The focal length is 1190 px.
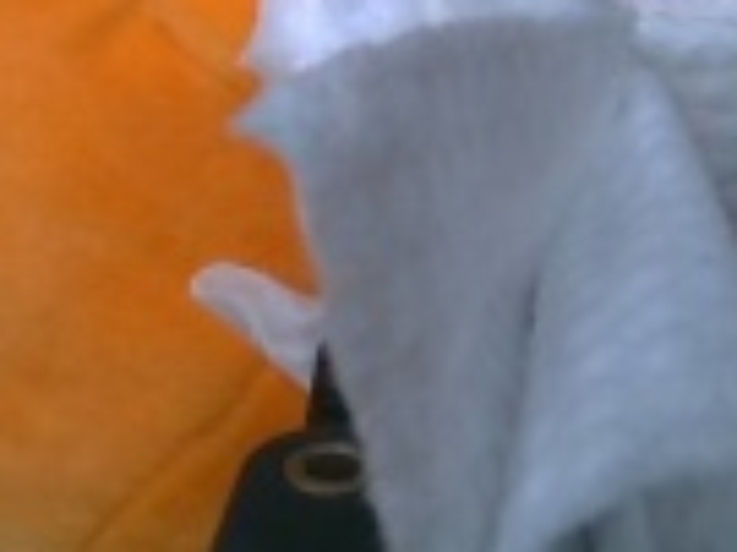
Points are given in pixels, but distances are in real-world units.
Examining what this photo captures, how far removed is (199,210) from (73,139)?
0.053 feet

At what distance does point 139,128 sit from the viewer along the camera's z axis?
11.4cm

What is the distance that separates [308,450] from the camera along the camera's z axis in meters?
0.082

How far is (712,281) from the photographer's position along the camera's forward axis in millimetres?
65

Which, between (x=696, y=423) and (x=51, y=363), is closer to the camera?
(x=696, y=423)

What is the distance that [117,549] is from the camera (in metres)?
0.113

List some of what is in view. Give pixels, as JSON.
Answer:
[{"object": "crumpled white tissue", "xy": [526, 330]}]

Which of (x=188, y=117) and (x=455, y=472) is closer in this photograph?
(x=455, y=472)

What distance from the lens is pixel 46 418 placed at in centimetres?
11.7

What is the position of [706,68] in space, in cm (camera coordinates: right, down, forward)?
(2.4, -1.5, 8.1)

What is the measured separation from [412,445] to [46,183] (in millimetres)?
65

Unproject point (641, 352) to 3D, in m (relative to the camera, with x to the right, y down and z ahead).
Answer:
(0.014, 0.004, 0.061)

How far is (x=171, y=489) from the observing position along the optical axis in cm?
10.8

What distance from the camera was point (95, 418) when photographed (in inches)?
4.32

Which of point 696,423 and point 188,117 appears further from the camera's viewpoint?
point 188,117

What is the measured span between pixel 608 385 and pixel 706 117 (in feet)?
0.095

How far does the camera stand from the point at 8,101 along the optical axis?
0.384ft

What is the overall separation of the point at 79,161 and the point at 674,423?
0.243 feet
